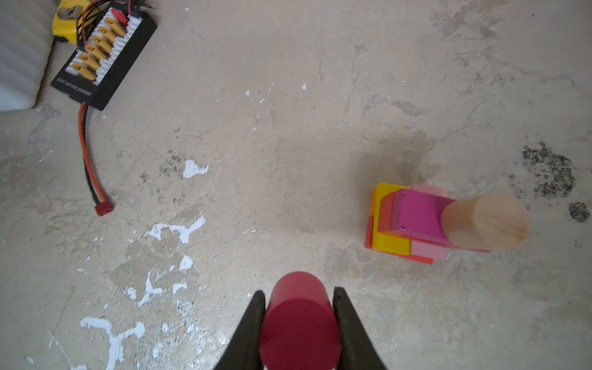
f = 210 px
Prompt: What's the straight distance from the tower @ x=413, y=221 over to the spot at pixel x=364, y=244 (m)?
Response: My estimate is 0.077 m.

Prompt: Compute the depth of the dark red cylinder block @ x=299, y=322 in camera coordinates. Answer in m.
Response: Looks like 0.073 m.

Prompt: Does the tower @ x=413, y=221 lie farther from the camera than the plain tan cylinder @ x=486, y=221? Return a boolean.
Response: True

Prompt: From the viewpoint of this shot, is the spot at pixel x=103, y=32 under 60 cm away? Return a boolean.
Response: True

